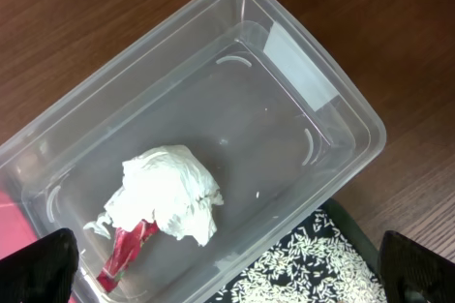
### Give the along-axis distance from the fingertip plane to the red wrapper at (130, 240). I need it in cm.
Roughly 15.6 cm

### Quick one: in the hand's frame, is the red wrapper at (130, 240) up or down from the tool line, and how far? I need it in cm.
15.0 cm down

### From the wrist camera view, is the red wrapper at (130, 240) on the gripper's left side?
Yes

